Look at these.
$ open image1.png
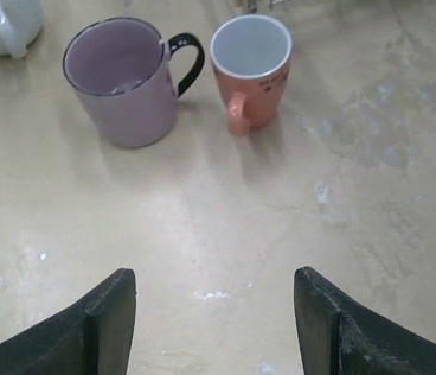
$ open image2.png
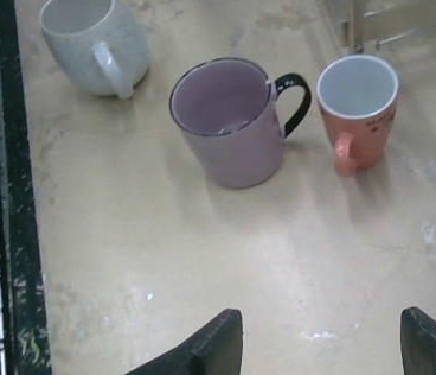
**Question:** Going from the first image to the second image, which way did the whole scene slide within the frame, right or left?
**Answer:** right

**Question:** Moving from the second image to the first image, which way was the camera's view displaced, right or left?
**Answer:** right

